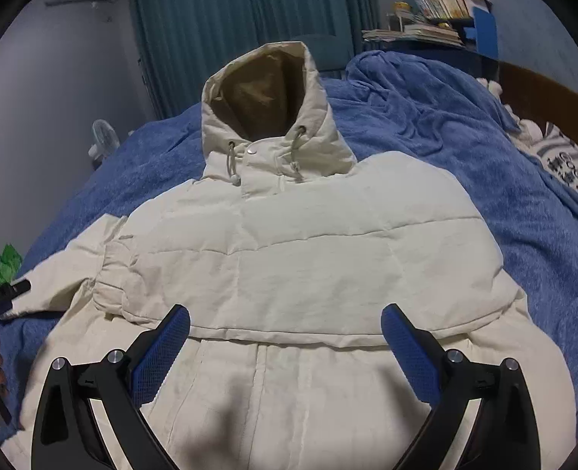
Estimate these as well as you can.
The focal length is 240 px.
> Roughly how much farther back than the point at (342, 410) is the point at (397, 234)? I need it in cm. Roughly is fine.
9
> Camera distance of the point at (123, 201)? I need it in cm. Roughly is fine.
43
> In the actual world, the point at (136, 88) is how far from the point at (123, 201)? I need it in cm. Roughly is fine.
239
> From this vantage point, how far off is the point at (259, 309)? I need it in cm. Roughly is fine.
18
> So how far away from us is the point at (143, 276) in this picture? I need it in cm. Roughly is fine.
21
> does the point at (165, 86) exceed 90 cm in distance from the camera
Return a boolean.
true
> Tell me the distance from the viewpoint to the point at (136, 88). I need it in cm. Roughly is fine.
177
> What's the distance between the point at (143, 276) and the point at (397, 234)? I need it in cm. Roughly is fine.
25
